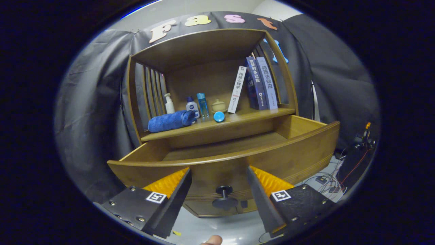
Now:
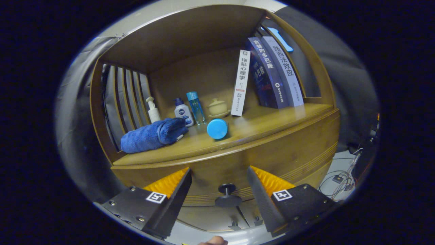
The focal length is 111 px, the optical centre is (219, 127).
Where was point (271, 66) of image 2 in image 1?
[258, 80]
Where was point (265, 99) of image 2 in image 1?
[253, 103]
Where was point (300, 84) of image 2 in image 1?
[277, 94]
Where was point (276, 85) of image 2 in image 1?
[259, 94]
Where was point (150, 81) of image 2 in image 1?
[166, 79]
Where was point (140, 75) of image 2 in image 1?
[160, 74]
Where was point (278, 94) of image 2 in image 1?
[260, 100]
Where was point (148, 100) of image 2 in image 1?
[166, 95]
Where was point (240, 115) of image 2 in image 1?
[233, 112]
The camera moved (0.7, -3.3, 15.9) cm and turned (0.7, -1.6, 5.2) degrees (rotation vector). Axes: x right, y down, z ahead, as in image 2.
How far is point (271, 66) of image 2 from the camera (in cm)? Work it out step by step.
Same point in image 1: (258, 80)
Lens distortion: too large to triangulate
Depth ~ 23.7 cm
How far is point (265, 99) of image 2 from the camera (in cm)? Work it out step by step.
Same point in image 1: (253, 103)
Lens distortion: too large to triangulate
Depth ~ 35.4 cm
